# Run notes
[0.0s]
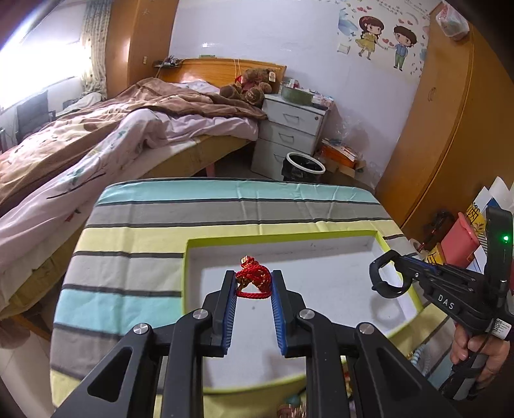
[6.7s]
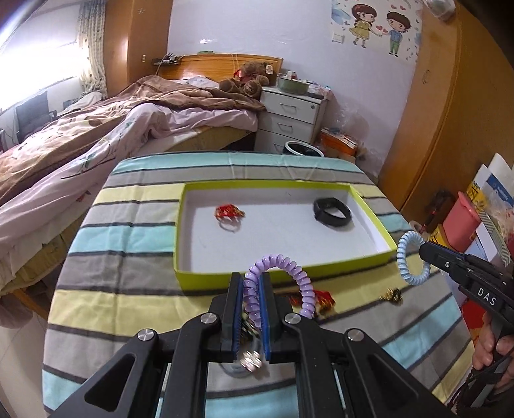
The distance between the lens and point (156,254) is 21.3 centimeters.
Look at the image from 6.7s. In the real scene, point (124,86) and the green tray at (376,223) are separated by 250.8 centimeters, point to point.
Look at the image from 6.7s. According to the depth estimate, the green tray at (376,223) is 27.5 centimeters from the camera.
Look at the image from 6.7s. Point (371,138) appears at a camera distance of 143.9 centimeters.
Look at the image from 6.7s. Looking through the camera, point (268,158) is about 43.7 centimeters away.
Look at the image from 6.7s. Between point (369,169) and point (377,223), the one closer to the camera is point (377,223).
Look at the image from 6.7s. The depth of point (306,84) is 110.8 centimeters.
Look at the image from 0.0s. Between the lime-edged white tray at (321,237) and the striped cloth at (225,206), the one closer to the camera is the lime-edged white tray.
